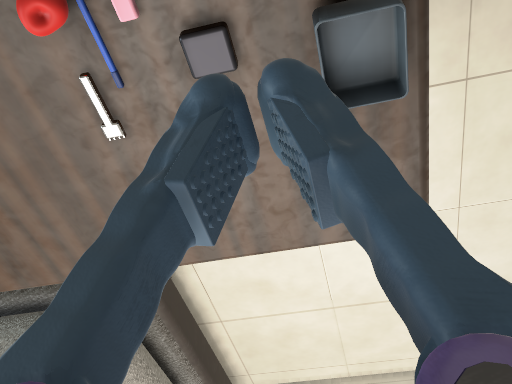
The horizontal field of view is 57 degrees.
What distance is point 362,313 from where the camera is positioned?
2455mm

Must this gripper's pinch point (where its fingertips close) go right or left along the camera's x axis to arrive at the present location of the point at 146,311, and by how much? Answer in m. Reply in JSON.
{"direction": "left", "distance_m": 0.023}

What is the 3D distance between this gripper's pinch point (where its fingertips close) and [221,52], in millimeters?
461

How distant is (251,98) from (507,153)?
1.46 m

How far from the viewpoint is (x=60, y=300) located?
85 mm

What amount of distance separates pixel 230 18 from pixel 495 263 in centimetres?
204.0

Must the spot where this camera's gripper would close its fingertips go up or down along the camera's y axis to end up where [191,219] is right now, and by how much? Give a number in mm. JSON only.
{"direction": "down", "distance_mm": 30}

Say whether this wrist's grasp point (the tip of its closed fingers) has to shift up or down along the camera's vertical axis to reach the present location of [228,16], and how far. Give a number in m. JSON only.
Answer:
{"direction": "up", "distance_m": 0.187}

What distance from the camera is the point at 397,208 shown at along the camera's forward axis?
81 mm

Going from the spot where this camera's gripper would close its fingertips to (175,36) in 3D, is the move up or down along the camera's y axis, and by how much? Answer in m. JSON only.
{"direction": "up", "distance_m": 0.169}

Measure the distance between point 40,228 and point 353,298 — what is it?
184.2 cm

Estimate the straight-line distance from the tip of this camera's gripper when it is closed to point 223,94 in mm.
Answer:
18

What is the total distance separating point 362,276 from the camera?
7.384 ft

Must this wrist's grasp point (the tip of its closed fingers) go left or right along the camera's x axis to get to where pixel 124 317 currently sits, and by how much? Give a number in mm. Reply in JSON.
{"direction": "left", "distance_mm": 26}

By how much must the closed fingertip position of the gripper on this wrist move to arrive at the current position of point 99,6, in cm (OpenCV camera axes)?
(-18.6, -19.6, 42.3)

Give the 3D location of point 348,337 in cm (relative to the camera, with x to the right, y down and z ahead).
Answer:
(51.4, 80.9, 261.2)

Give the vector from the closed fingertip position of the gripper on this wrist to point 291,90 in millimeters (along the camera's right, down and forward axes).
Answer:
(8, -1, -21)

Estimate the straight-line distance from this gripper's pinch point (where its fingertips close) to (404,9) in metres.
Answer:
0.44

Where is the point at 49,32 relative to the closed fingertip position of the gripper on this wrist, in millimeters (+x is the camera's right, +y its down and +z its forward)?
(-235, -158, 399)

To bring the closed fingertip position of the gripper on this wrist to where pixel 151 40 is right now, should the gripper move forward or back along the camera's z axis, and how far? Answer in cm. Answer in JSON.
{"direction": "forward", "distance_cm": 44.9}
